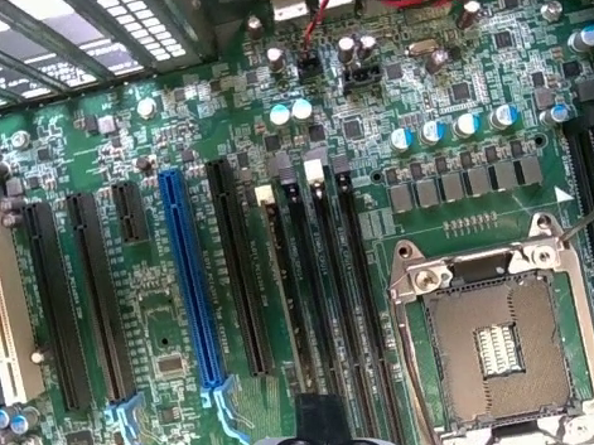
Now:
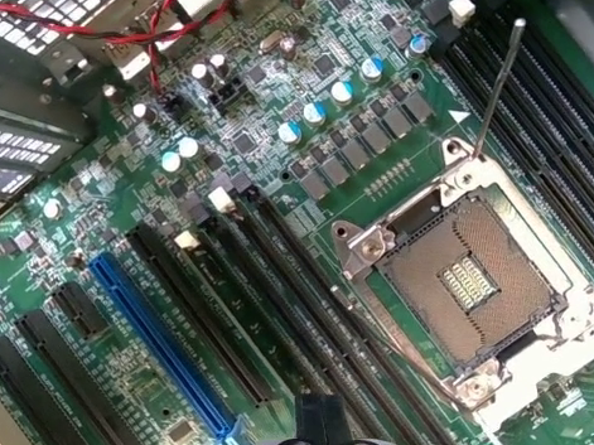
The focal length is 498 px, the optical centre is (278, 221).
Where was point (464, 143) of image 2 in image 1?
[556, 223]
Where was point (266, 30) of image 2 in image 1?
[421, 35]
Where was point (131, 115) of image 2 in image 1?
[261, 55]
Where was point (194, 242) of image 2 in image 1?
[271, 199]
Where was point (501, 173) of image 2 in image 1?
[576, 266]
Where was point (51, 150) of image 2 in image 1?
[175, 53]
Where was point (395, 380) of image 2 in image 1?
[391, 408]
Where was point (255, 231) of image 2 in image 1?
[327, 214]
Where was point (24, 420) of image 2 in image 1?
[31, 288]
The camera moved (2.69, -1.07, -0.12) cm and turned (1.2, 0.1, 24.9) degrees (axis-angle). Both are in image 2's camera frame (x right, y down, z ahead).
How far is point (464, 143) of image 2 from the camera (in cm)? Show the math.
Match in image 1: (556, 223)
Lens distortion: small
Without the rotation = (556, 223) rotated by (-1.2, -0.1, -24.9) degrees = (532, 116)
Shift in x = 532 - 464 = 68 px
Pixels from centre = 532 - 278 = 254 px
Depth = (focal length · move right - pixels from centre · move ahead) / shift = (498 · 2.69 - 254 · (-0.12)) / 68 = (1339.62 - (-30.48)) / 68 = 1370.1 / 68 = 20.1 cm
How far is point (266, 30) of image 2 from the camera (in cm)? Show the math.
Match in image 1: (421, 35)
Lens distortion: small
Without the rotation = (421, 35) rotated by (-1.2, -0.1, -24.9) degrees = (330, 4)
Shift in x = 330 - 266 = 64 px
Pixels from centre = 330 - 278 = 52 px
Depth = (focal length · move right - pixels from centre · move ahead) / shift = (498 · 2.69 - 52 · (-0.12)) / 64 = (1339.62 - (-6.24)) / 64 = 1345.86 / 64 = 21.0 cm
